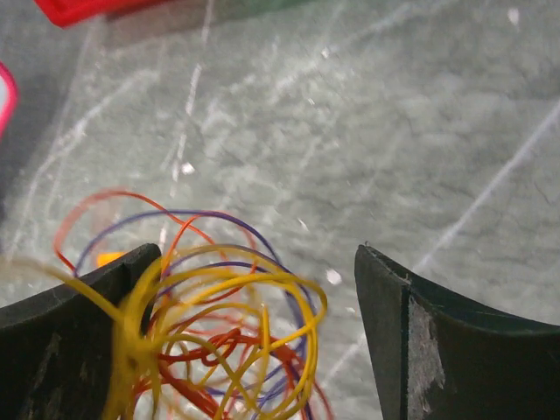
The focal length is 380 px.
Give me the range from the camera to pixel 127,339. Answer in a sentence.

Pixel 127,339 sits 11.3 cm from the camera.

Estimate the distance from the camera to pixel 500,285. Answer in a sentence.

The distance between the lens and pixel 500,285 is 14.9 cm.

Quick one: depth of pixel 499,167? Answer in a sentence.

Pixel 499,167 is at a depth of 15.0 cm.

Work out whether pixel 297,164 or pixel 465,108 is the more distant one. Answer in a sentence.

Between pixel 297,164 and pixel 465,108, the one lying at greater depth is pixel 297,164.

How far back from the lens is pixel 292,87? Answer in a sentence.

In camera coordinates, pixel 292,87 has a depth of 19.8 cm.

Give an estimate of the distance between pixel 38,396 and pixel 499,167. Answer in a sentence.

The distance separating pixel 38,396 and pixel 499,167 is roughly 16.3 cm.

